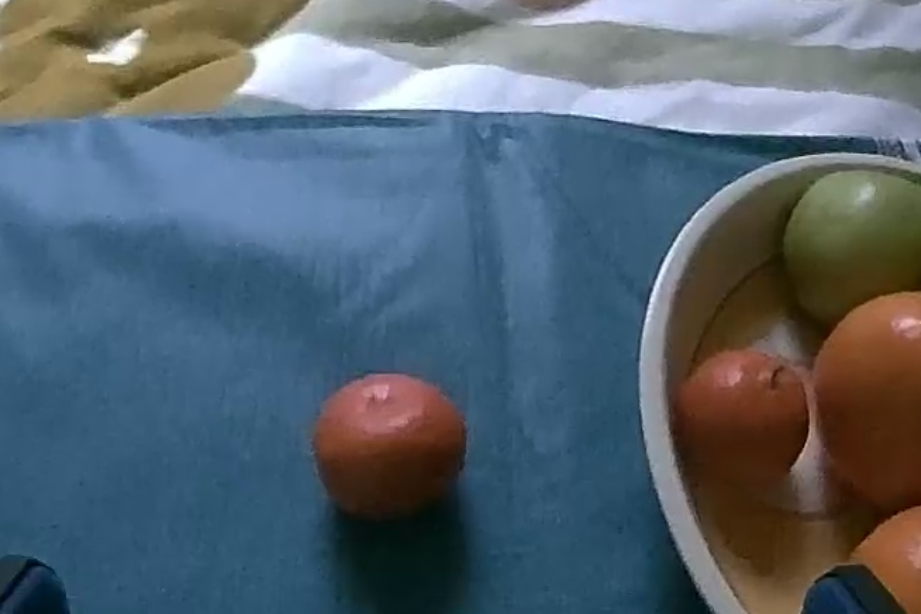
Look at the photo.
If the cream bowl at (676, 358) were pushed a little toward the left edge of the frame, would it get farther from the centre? no
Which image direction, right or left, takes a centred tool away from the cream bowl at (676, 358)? left
